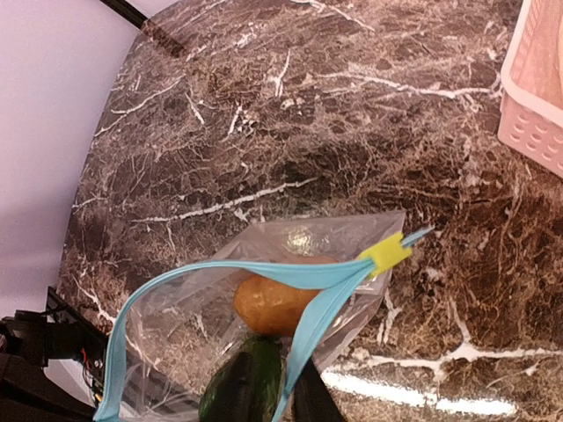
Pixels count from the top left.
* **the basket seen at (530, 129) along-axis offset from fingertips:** 93 millimetres
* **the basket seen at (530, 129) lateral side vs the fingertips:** Right
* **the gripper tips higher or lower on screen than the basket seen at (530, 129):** Lower
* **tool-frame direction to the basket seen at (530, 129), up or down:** Up
